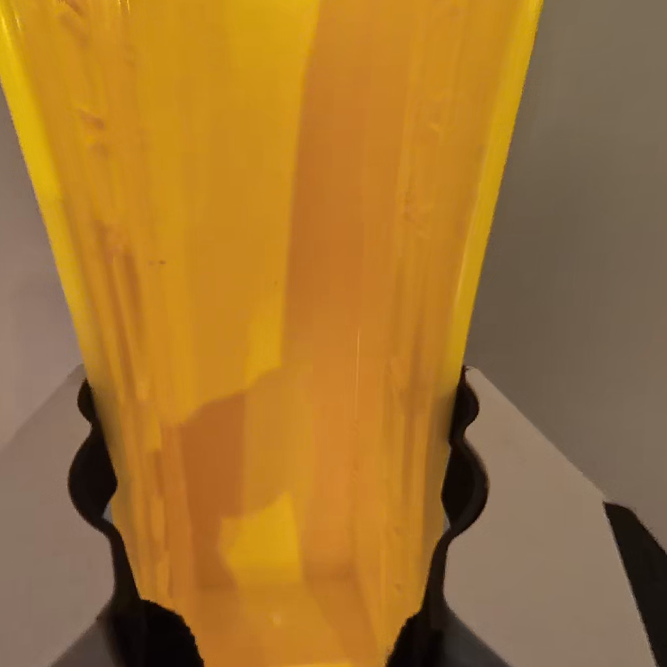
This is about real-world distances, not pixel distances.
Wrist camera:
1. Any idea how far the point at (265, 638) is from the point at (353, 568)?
5.2 cm
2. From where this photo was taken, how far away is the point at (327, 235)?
23.4 cm
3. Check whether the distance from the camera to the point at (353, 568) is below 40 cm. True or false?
true
